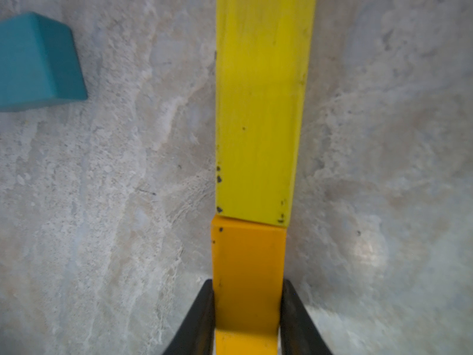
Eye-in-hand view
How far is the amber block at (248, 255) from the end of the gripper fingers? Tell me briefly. Measured at the fingertips, my distance to the amber block at (248, 255) is 3.0 cm.
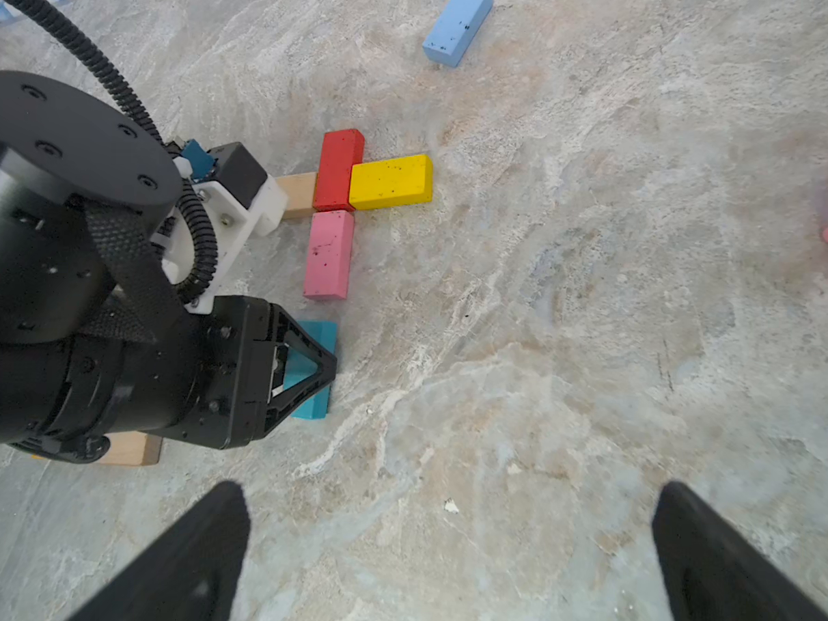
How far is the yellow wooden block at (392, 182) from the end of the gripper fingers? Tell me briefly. Measured at the fingertips, my distance to the yellow wooden block at (392, 182) is 26.4 cm.
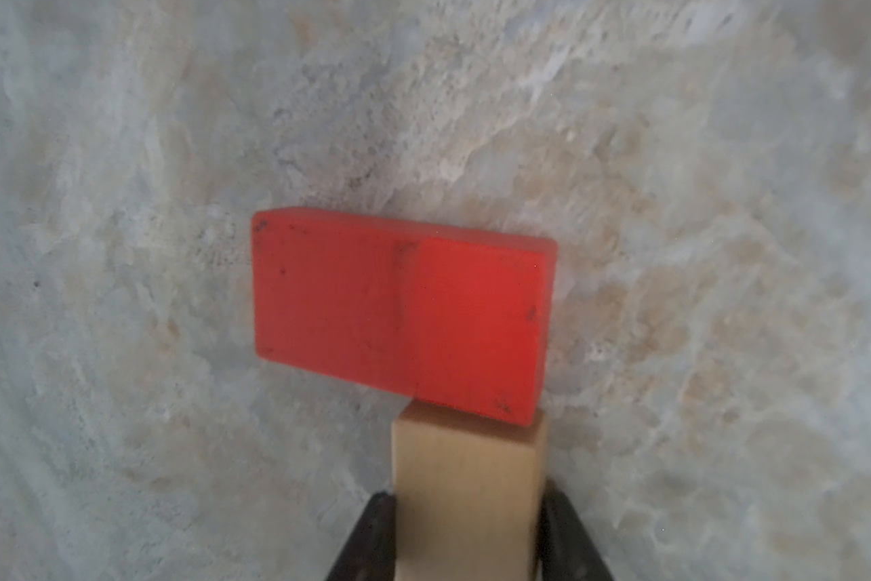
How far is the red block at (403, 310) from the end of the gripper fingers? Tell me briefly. Measured at the fingertips, my distance to the red block at (403, 310) is 4.4 cm.
